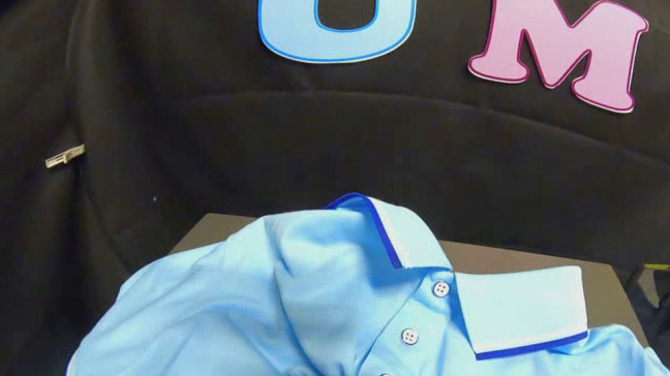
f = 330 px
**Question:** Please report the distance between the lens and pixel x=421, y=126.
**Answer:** Close to 68.2cm.

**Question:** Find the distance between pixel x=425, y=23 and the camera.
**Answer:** That's 57.2cm.

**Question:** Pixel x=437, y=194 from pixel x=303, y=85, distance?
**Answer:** Straight line: 41.6cm.

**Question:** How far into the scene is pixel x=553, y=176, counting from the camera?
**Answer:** Depth: 64.9cm.

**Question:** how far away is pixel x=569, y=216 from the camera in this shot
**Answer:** Approximately 67.9cm.

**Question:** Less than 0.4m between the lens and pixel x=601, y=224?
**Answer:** no

